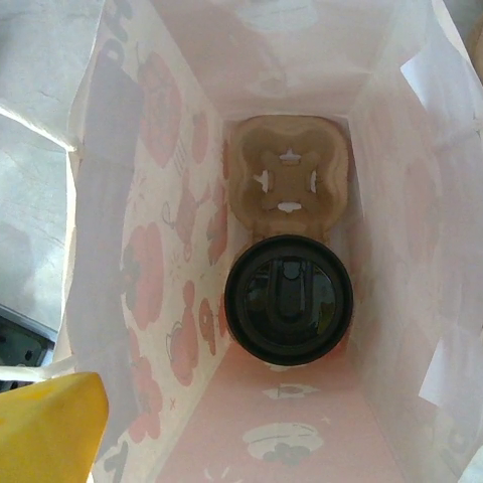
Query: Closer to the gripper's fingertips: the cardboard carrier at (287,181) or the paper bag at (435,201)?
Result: The paper bag
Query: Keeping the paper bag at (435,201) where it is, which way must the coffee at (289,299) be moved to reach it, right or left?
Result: Right
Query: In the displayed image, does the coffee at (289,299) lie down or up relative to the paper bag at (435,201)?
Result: Down
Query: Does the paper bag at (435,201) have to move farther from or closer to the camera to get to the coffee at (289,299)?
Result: Farther
